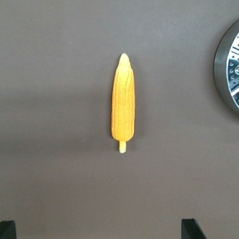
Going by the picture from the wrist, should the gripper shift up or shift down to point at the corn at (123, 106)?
up

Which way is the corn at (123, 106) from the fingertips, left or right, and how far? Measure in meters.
right: 0.025 m

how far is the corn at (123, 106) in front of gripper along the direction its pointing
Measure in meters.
0.411 m

